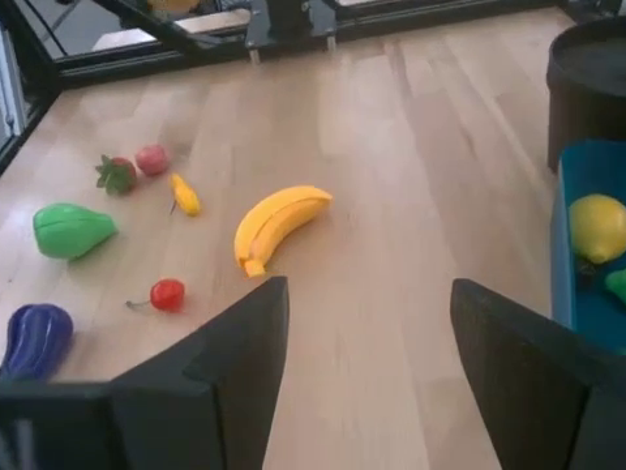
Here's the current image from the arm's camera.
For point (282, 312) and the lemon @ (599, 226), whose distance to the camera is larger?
The lemon @ (599, 226)
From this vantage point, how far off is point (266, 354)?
7.9cm
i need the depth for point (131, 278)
36.1cm
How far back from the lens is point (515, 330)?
7.6cm
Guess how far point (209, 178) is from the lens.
43.4cm
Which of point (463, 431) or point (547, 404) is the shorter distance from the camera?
Point (547, 404)
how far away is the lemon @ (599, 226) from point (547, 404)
24.7cm
